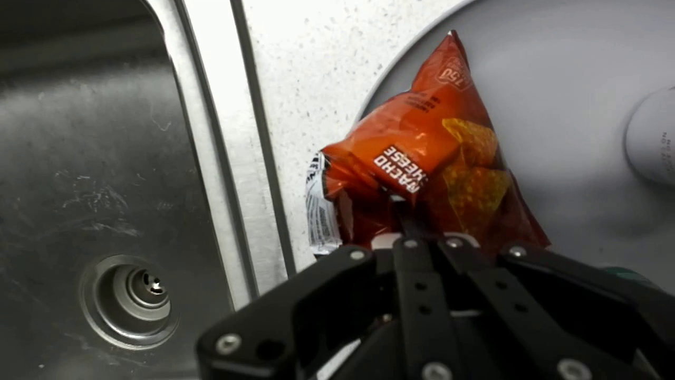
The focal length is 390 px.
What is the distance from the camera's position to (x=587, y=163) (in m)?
0.232

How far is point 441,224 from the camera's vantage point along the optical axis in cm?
15.3

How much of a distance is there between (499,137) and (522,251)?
0.129 metres

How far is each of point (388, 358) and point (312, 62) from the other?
19.0 centimetres

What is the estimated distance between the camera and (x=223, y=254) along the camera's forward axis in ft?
0.859

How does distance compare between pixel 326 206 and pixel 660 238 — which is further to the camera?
pixel 660 238

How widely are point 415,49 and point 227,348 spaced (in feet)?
0.640

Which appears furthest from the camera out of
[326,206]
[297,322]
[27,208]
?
[27,208]

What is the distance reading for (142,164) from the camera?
37.0cm

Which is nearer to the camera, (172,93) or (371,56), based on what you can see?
(371,56)

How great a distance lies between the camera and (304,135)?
0.798ft

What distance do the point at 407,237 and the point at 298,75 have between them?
142 mm

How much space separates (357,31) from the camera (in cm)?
22.8

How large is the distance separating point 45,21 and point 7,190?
20.0cm

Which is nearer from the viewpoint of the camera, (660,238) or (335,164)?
(335,164)

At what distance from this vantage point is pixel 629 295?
10.1 centimetres

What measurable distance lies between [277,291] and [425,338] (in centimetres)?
4.3

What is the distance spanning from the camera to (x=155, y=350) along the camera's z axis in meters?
0.423

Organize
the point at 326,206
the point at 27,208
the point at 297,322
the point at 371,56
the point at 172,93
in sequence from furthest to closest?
1. the point at 27,208
2. the point at 172,93
3. the point at 371,56
4. the point at 326,206
5. the point at 297,322

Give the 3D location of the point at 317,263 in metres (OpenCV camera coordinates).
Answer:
(-0.007, 0.022, 0.118)

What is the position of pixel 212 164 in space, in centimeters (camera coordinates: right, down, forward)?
(-8.3, -1.6, 25.1)

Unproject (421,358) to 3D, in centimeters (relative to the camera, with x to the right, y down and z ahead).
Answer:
(1.5, 3.2, 7.3)

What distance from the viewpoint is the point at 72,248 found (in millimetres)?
402
